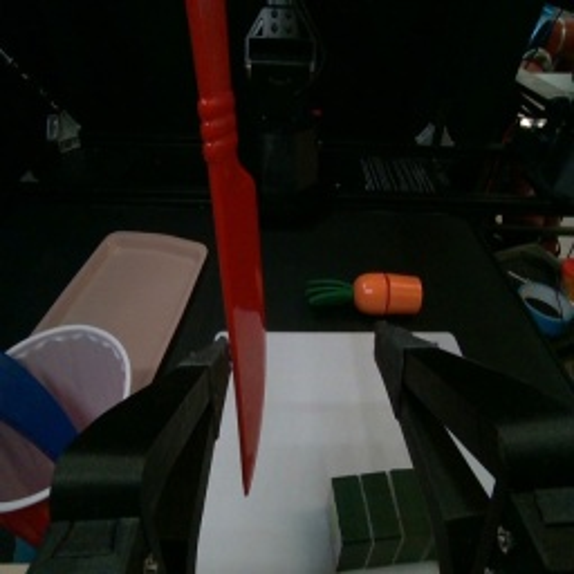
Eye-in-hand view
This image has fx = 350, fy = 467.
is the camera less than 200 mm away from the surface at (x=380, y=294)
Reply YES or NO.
NO
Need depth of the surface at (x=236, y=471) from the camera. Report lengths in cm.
27.5 cm
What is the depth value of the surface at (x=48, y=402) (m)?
0.216 m
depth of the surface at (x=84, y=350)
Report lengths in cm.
23.2 cm
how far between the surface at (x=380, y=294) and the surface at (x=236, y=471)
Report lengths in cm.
19.9 cm
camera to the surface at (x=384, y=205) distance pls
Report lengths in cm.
53.7 cm
